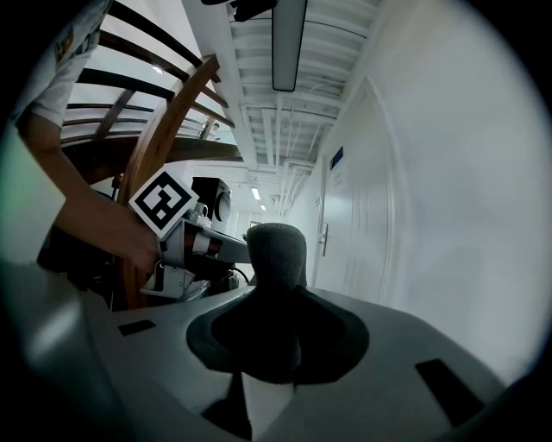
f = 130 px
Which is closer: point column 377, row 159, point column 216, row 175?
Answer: Point column 377, row 159 is nearer.
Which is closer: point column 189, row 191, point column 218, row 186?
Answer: Point column 189, row 191 is nearer.
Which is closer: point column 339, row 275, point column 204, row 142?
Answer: Point column 339, row 275 is nearer.
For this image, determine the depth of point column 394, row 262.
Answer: The depth is 420 mm.
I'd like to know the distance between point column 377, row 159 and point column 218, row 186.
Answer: 1955 mm
